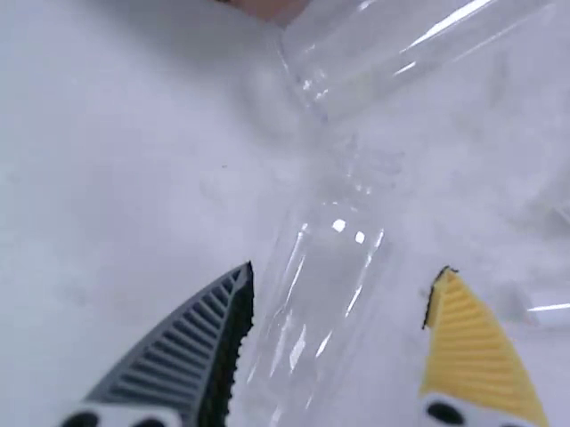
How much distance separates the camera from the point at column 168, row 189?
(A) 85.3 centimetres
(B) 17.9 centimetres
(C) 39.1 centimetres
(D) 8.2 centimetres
B
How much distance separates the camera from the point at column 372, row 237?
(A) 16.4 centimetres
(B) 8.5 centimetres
A
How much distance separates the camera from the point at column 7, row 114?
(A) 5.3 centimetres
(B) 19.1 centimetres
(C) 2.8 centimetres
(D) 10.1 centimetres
B
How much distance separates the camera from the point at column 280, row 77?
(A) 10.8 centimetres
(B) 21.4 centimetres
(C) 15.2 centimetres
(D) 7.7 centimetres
C
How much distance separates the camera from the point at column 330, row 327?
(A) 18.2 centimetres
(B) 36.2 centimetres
A
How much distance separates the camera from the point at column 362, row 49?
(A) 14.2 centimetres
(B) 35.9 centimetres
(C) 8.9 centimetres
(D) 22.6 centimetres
A
